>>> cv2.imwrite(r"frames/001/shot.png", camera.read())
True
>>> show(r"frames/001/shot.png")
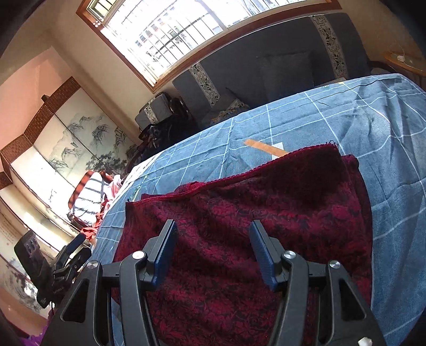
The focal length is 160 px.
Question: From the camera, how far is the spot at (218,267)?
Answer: Somewhere near 16 cm.

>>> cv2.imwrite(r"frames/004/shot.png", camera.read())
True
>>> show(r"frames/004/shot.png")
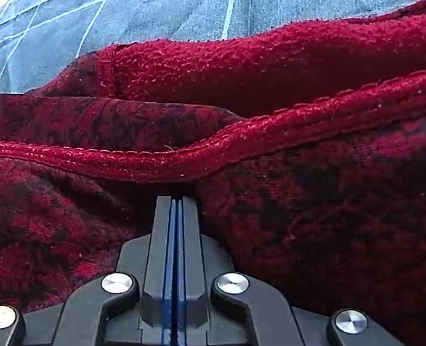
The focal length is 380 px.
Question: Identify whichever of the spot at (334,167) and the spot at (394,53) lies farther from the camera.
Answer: The spot at (394,53) is the farther one.

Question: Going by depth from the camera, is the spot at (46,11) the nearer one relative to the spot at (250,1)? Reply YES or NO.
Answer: NO

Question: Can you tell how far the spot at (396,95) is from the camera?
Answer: It's roughly 8 cm from the lens.

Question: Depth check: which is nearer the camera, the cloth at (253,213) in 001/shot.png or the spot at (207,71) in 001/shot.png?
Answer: That would be the cloth at (253,213) in 001/shot.png.

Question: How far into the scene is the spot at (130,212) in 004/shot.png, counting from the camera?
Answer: 13 cm, roughly.

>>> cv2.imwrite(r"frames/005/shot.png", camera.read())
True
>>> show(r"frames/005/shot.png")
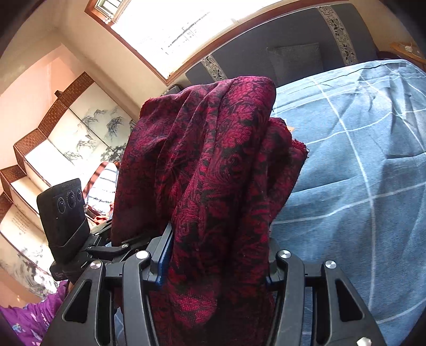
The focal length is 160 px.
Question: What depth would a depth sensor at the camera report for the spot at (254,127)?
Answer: It's roughly 9 cm from the lens.

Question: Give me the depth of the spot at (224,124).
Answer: Estimated at 10 cm.

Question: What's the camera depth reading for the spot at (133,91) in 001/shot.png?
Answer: Around 154 cm.

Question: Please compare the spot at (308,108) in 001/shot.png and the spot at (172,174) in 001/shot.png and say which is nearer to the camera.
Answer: That would be the spot at (308,108) in 001/shot.png.

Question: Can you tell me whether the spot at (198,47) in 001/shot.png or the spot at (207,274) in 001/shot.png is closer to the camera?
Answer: The spot at (207,274) in 001/shot.png, by the look of it.

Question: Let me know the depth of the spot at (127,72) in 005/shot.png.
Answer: It's roughly 149 cm from the lens.

